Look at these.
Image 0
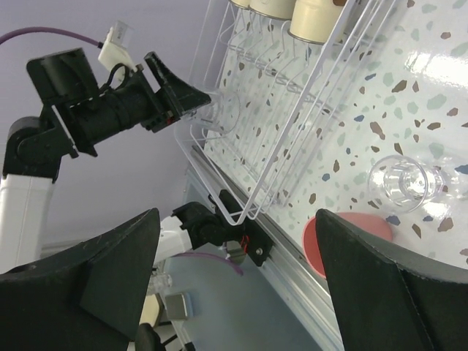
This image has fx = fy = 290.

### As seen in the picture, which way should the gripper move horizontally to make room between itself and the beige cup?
Left

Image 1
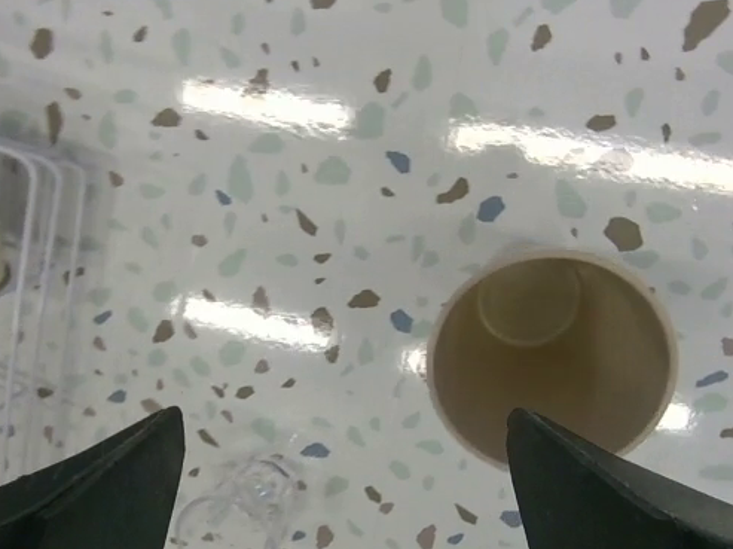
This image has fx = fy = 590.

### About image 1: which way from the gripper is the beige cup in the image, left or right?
Right

